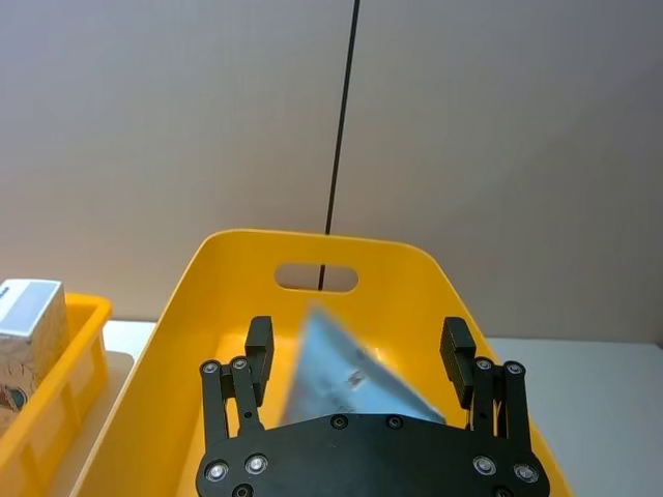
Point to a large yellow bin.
<207, 310>
